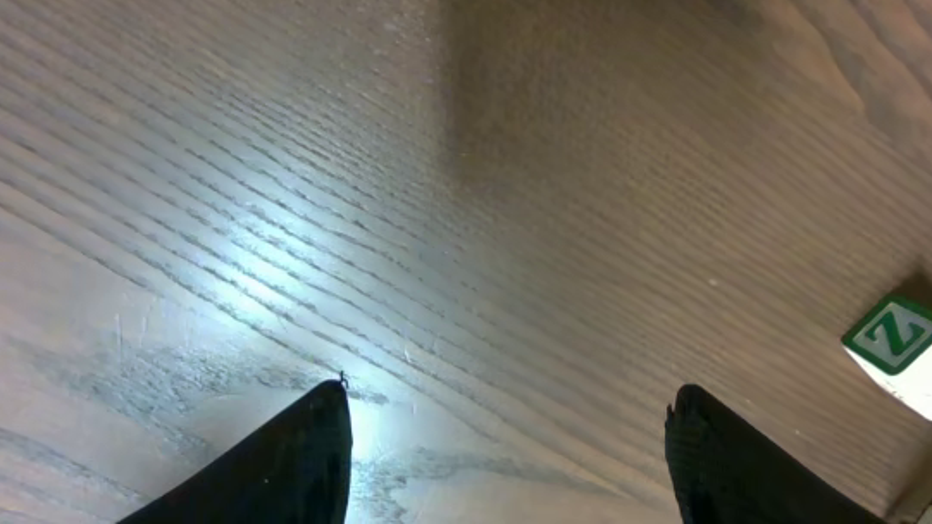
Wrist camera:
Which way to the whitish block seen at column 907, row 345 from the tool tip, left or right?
right
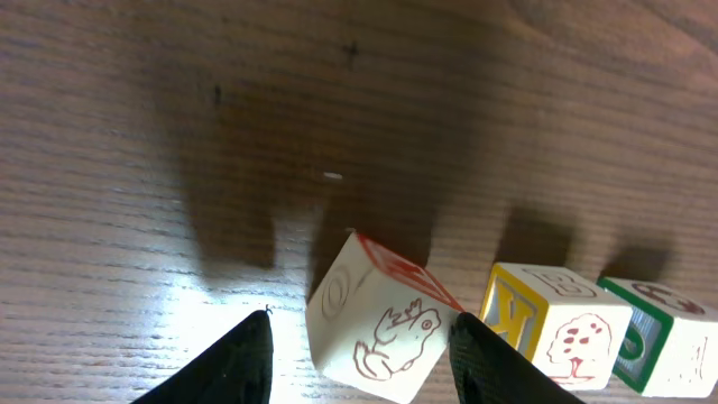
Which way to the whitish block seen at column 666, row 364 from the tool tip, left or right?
right
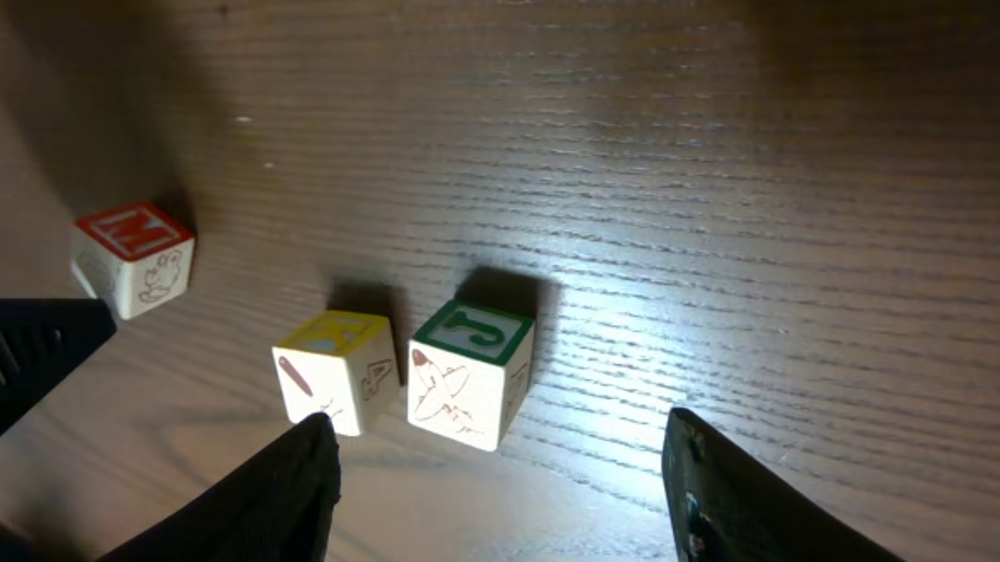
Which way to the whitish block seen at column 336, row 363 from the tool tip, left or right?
left
